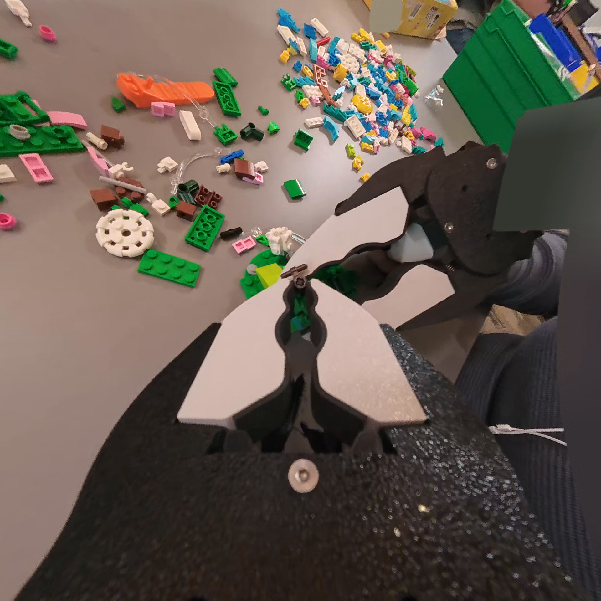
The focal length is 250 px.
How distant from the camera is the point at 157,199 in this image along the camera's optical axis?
6.60 inches

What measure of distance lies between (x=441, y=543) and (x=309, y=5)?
56.6 centimetres

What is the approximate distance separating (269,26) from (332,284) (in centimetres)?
33.1

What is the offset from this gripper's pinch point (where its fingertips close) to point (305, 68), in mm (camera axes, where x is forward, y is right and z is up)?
(152, 5, 264)

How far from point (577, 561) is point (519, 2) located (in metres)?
2.575

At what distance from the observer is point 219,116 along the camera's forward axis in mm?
217

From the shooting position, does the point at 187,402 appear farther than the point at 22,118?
No

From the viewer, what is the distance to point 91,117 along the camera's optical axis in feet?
0.540

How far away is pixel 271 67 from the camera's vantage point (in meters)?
0.274

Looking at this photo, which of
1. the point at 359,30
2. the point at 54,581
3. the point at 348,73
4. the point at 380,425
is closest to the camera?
the point at 54,581

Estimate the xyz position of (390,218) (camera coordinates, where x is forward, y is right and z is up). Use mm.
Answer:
(146, 52, 47)

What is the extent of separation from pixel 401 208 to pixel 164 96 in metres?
0.195

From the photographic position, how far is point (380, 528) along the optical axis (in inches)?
1.69

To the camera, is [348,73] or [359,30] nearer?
[348,73]

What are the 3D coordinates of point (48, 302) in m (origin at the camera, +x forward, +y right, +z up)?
(0.125, -0.125, -0.001)

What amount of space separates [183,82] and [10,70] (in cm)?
10.6

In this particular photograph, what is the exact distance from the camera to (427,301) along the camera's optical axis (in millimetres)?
147

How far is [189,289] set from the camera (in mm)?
160

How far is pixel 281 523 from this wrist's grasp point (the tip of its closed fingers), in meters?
0.111

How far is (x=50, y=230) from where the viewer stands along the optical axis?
135 millimetres

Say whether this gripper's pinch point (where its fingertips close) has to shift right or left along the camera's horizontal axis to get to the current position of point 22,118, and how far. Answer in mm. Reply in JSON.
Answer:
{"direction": "left", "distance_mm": 153}

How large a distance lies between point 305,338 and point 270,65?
29.9cm

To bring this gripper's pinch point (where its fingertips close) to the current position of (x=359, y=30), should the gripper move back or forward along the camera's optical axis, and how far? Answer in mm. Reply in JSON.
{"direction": "forward", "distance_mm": 274}

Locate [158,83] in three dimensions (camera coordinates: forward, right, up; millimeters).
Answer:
(191, -108, 165)

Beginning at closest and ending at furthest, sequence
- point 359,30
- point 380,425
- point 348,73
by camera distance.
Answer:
point 380,425, point 348,73, point 359,30

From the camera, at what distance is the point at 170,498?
4.6 cm

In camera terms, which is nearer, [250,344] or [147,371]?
[250,344]
